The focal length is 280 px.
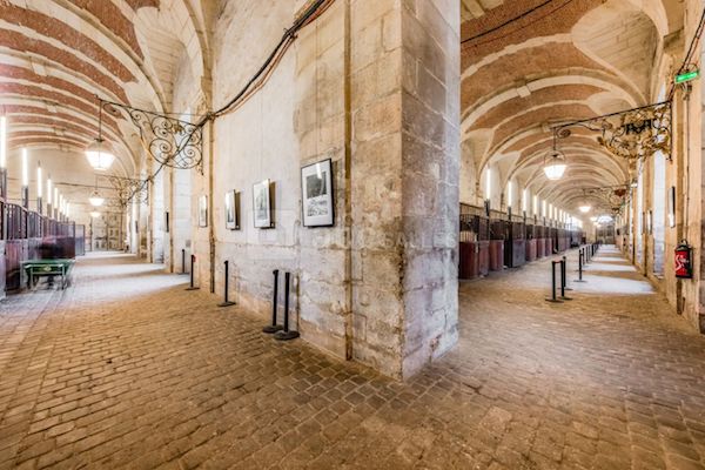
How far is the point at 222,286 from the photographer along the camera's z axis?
6434mm

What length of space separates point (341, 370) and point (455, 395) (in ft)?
3.69

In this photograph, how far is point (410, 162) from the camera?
9.21 feet

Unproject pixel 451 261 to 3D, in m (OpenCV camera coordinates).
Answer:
(1.24, 0.33, 3.53)

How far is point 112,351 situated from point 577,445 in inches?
186

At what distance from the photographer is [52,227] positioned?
13914mm

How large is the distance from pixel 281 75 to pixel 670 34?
6.60 m

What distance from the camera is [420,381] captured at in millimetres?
2725

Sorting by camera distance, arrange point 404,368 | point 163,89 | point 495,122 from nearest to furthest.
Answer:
point 404,368
point 163,89
point 495,122

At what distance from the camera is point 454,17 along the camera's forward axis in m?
3.60

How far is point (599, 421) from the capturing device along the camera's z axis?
212 cm

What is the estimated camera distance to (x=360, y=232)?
3059 millimetres

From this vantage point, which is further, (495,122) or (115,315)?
(495,122)

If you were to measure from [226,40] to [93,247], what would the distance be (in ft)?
100

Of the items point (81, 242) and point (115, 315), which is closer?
point (115, 315)

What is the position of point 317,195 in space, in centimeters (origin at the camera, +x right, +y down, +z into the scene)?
(-42, -48, 345)

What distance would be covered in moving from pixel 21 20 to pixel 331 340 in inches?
501

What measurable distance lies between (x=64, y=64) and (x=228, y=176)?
969 centimetres

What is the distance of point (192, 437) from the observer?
197 cm

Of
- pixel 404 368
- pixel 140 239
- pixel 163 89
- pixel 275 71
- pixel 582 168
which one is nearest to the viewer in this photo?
pixel 404 368

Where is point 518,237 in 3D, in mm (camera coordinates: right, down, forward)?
(7736, 137, 13141)

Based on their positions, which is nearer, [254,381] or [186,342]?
[254,381]

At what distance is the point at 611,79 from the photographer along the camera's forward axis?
8.62 m
